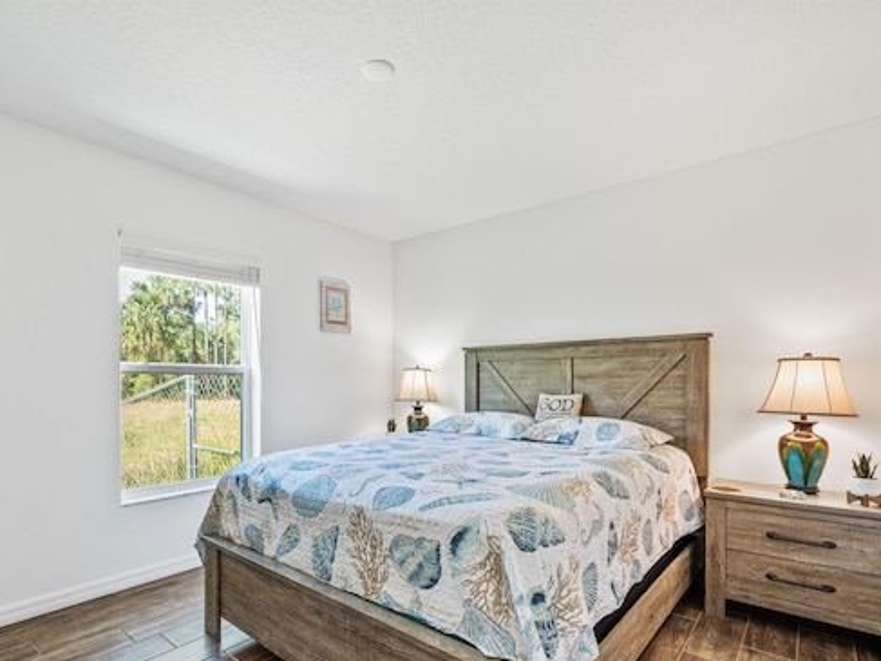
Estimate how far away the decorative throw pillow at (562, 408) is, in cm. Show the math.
Endpoints: (536, 406), (583, 406)
Real size ≈ 33.1 cm
Size in pixels = 583 - 536 = 47 px
Focal length ≈ 490 px
Depth = focal length · real size / size in pixels = 490 · 33.1 / 47 = 345.1 cm
